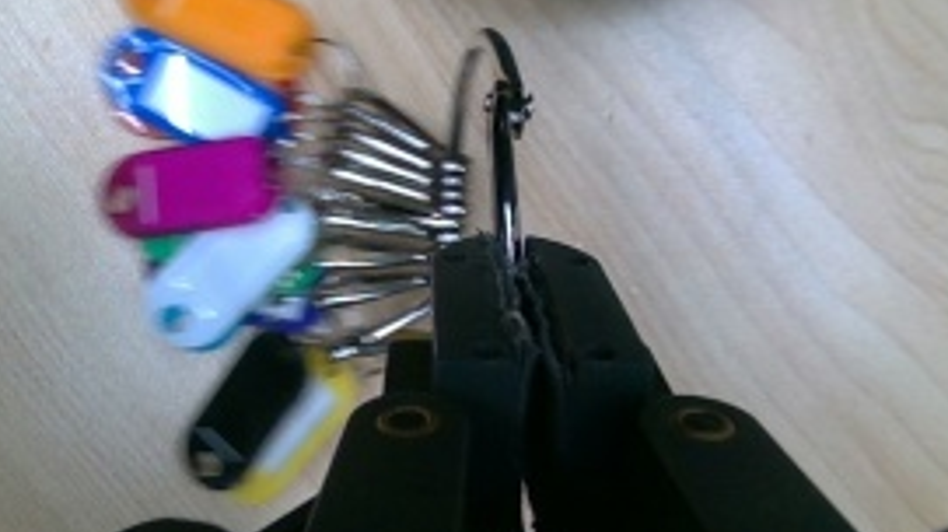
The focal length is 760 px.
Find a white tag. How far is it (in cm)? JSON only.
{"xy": [229, 278], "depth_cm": 18.9}
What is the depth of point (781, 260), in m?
0.214
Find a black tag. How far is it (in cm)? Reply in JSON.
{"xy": [246, 425], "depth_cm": 20.4}
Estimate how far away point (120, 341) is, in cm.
20.2
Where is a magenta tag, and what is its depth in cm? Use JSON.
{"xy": [187, 183], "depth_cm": 18.4}
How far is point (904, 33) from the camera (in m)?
0.207
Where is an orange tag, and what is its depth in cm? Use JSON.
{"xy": [215, 12], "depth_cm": 18.5}
